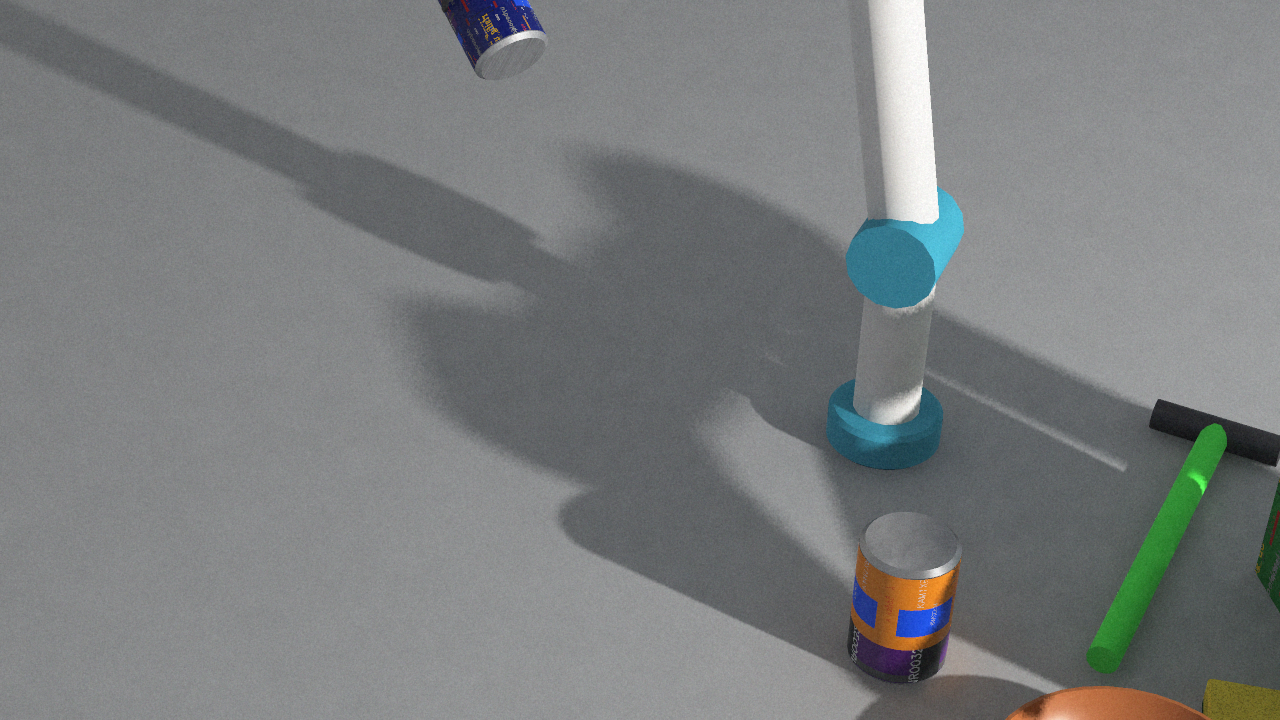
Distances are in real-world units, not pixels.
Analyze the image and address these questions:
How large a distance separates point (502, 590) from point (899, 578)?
0.321 metres

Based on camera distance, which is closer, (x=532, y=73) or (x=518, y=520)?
(x=518, y=520)

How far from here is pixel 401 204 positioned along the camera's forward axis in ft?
6.597

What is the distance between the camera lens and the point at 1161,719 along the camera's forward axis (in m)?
1.387

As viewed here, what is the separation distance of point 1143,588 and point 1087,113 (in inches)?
33.02

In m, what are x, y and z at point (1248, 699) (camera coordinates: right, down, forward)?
(0.436, 0.243, 1.417)

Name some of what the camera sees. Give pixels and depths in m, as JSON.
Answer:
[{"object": "hammer", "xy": [1174, 516], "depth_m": 1.588}]

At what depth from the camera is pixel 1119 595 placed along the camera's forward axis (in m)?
1.513

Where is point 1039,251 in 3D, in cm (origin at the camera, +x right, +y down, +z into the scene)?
(39.8, -10.8, 196.7)

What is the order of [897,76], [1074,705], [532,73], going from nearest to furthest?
[1074,705] < [897,76] < [532,73]

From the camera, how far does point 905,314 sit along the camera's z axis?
1.600 meters

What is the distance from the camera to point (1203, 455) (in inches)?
65.17

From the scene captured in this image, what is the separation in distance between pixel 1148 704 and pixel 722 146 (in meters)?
0.918

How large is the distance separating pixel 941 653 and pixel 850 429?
0.263 m

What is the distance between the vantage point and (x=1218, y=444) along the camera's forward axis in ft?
5.487

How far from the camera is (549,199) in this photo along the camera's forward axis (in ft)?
6.649

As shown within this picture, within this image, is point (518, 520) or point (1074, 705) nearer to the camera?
point (1074, 705)

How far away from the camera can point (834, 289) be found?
190.0 cm
